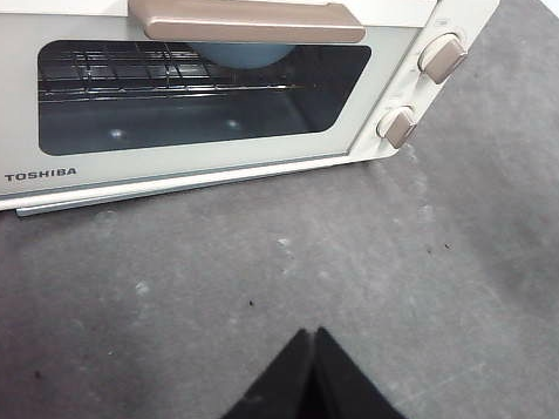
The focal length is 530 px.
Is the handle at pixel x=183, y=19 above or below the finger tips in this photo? above
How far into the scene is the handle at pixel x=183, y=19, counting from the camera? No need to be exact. approx. 265 mm
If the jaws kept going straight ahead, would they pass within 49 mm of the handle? no
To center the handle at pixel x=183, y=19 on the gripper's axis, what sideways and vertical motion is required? left 66 mm; up 69 mm
